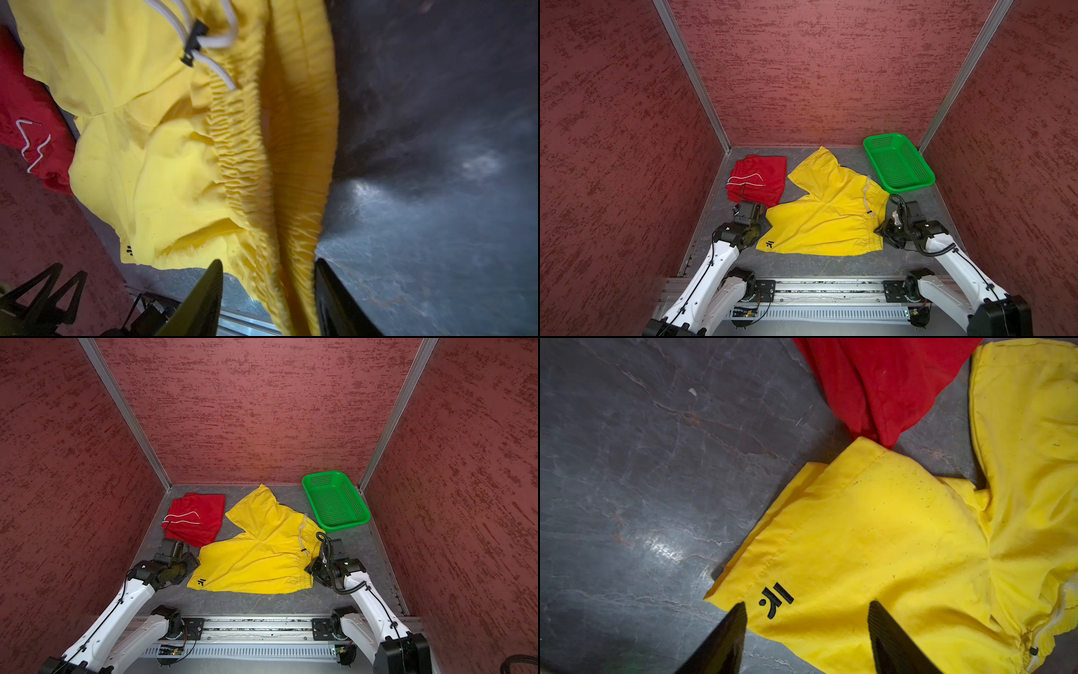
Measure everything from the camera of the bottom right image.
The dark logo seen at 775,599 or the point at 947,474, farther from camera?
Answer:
point at 947,474
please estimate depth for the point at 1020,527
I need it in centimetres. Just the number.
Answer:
30.0
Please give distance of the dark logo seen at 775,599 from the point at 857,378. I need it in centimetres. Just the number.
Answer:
19.7
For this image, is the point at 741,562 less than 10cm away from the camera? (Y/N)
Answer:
N
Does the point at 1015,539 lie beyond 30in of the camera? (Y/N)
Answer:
N
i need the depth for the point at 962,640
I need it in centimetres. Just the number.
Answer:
26.8
